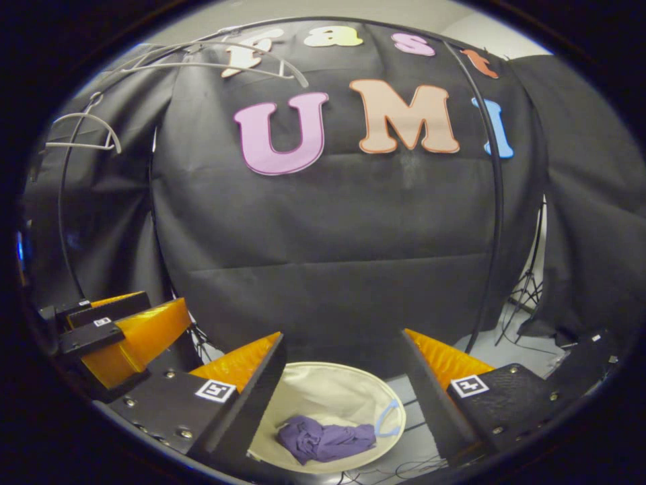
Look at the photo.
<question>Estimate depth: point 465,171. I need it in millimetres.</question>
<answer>Estimated at 542mm.</answer>
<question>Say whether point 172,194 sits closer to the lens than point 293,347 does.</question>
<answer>yes</answer>
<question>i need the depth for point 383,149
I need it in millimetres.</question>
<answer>533mm.</answer>
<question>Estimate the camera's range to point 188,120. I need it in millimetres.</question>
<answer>Roughly 493mm from the viewpoint.</answer>
